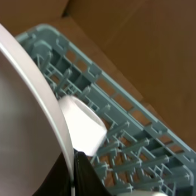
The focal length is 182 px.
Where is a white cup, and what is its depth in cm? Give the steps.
Pixel: (82, 123)
Edge pixels: (76, 97), (94, 153)
Size in pixels = √((94 − 76)² + (153 − 97)²) = 59 px
Physical size ≈ 9.8 cm
Distance from the camera = focal length × physical size / size in pixels = 182 × 9.8 / 59 = 30.2 cm
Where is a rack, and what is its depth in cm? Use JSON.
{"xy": [140, 141], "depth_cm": 40.9}
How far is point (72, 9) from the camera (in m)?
0.605
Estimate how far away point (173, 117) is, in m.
0.517
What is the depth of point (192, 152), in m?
0.376
